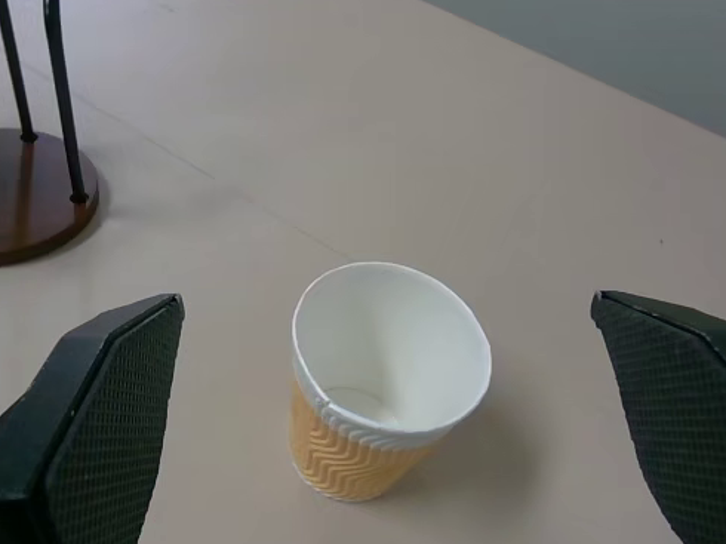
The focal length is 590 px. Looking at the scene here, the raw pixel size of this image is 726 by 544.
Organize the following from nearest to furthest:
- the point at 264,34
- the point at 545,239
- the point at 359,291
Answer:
the point at 359,291
the point at 545,239
the point at 264,34

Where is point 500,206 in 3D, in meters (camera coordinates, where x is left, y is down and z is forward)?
(-0.099, -0.048, 0.431)

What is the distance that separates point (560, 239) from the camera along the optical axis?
0.422 metres

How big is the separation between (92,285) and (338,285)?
0.150 metres

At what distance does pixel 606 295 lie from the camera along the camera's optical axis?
104 millimetres

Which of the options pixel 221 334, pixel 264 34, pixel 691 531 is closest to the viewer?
pixel 691 531

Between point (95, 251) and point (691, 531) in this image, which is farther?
point (95, 251)

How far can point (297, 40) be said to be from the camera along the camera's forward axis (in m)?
0.523

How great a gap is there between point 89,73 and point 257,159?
0.500 ft

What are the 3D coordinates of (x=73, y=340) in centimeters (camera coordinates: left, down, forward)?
(3.8, 0.9, 7.5)

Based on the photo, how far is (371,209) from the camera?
0.395 meters

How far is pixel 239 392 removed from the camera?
283mm

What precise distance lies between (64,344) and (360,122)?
0.410 meters

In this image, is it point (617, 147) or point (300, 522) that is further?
point (617, 147)

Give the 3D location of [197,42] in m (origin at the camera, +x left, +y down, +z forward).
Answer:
(0.141, -0.197, 0.484)

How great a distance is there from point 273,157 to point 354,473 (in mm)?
244

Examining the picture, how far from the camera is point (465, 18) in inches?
26.11

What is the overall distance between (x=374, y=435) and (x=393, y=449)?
0.014m

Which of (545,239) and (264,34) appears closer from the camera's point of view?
(545,239)

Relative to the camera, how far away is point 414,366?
267mm

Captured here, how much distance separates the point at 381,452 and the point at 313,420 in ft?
0.090

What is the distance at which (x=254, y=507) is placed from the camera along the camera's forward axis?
9.82 inches

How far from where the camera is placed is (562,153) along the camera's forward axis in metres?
0.502
